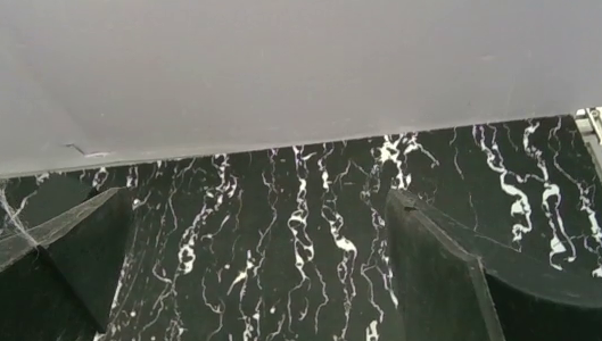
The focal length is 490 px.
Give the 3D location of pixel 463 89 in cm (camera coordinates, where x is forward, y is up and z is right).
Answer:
(67.1, 11.1, 21.9)

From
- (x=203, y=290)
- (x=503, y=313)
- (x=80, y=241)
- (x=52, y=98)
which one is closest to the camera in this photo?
(x=503, y=313)

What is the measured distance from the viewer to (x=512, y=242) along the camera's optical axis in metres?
0.598

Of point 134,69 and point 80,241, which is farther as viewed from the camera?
point 134,69

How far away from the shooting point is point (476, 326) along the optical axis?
0.281 ft

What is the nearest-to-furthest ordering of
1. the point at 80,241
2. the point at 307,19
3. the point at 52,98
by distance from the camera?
the point at 80,241, the point at 307,19, the point at 52,98

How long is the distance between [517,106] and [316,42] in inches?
11.61

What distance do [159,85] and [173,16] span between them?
127mm

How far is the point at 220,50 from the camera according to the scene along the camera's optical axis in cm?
64.5

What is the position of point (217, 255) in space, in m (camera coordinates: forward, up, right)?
(0.673, -0.114, -0.113)

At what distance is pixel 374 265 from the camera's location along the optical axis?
2.023 ft

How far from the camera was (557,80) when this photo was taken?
0.651 meters

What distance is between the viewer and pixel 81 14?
24.14 inches

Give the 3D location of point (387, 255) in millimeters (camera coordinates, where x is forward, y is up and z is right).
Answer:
(621, -104, 106)

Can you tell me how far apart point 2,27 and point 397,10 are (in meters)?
0.523

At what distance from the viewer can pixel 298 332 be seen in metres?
0.588

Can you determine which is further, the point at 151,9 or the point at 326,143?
the point at 326,143

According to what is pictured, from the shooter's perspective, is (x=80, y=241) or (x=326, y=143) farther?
(x=326, y=143)

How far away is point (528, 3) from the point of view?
568 millimetres

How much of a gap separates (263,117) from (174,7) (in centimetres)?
21.3

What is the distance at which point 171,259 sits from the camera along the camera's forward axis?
0.684 metres

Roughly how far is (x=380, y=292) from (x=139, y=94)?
1.441 ft

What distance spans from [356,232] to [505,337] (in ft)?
1.897
